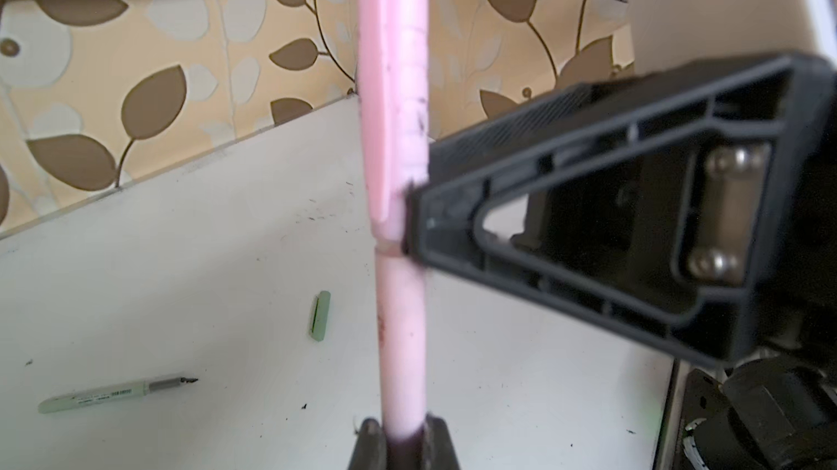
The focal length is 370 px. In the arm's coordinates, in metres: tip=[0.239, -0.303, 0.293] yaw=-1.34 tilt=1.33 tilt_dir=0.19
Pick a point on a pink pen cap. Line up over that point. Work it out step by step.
Pink pen cap: at (392, 70)
Going straight down, the gripper lands at: (405, 438)
Gap right in the picture: about -0.014 m
Gap up in the picture: about 0.035 m
Picture right, in the arm's axes = (cos(yaw), sin(yaw)) = (cos(-1.34), sin(-1.34)) = (0.229, -0.973)
Picture up, in the arm's axes = (-sin(yaw), cos(yaw)) = (0.973, 0.229)
Move = gap right * picture right + gap up * picture up = -0.014 * (0.229, -0.973) + 0.035 * (0.973, 0.229) = (0.031, 0.022) m
Target = tip + move = (0.239, -0.303) + (0.031, 0.022) = (0.270, -0.281) m
Length of the move = sqrt(0.031^2 + 0.022^2) = 0.038 m
Lined up to begin with (within 0.02 m)? 0.038 >= 0.02, so no
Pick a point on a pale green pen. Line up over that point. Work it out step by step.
Pale green pen: at (104, 395)
Going straight down, the gripper lands at: (405, 438)
Gap right in the picture: about -0.232 m
Gap up in the picture: about 0.124 m
Picture right, in the arm's axes = (cos(yaw), sin(yaw)) = (cos(-1.34), sin(-1.34)) = (0.229, -0.973)
Picture up, in the arm's axes = (-sin(yaw), cos(yaw)) = (0.973, 0.229)
Move = gap right * picture right + gap up * picture up = -0.232 * (0.229, -0.973) + 0.124 * (0.973, 0.229) = (0.068, 0.254) m
Target = tip + move = (0.239, -0.303) + (0.068, 0.254) = (0.307, -0.049) m
Length of the move = sqrt(0.068^2 + 0.254^2) = 0.263 m
Lined up to begin with (within 0.02 m)? 0.263 >= 0.02, so no
